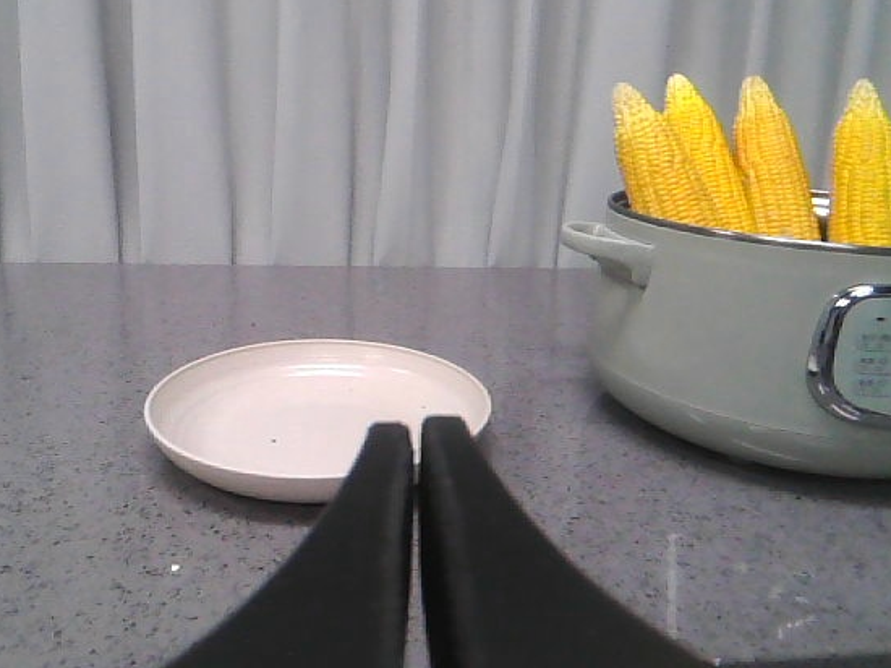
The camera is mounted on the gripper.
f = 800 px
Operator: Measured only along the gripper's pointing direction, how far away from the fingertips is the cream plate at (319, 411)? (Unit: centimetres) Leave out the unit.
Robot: 32.7
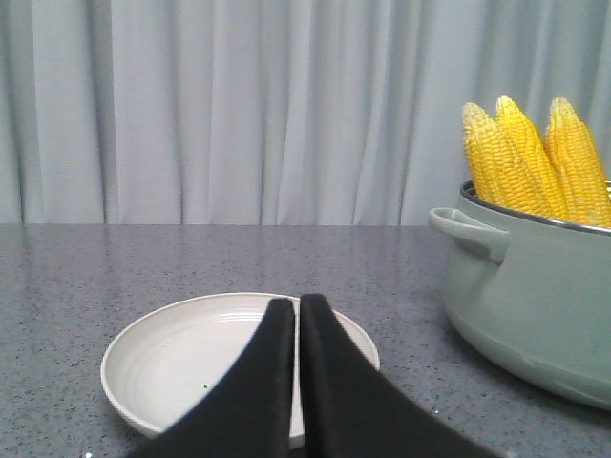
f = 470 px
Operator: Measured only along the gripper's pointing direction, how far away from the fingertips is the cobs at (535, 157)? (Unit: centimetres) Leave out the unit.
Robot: 33.1
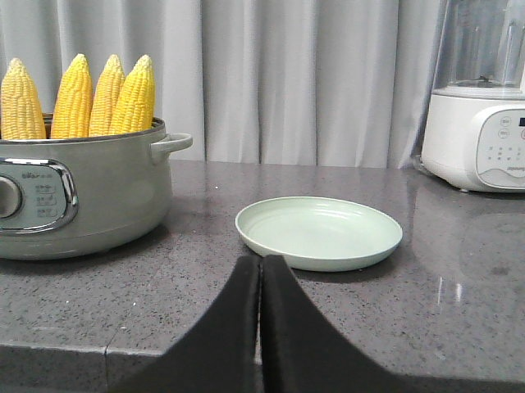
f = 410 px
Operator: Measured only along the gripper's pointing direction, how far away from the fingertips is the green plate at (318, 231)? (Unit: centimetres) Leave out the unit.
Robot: 36.1
